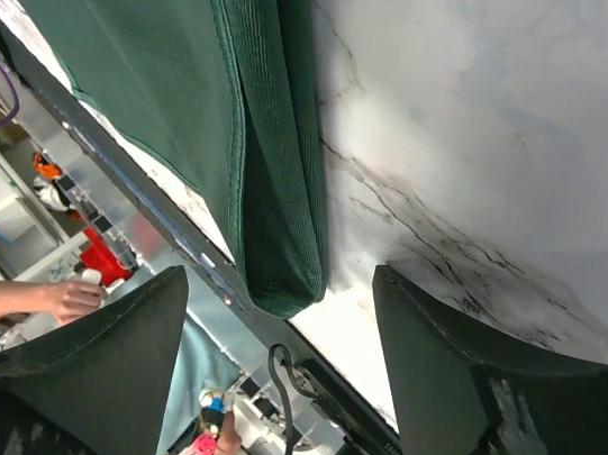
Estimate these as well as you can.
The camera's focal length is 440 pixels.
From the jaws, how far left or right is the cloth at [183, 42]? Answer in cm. I'd say 3.0 cm to the left.
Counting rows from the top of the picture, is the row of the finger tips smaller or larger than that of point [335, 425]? The row number is smaller for the finger tips.
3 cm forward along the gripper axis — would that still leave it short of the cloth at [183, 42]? yep
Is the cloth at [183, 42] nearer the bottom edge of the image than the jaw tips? Nope.
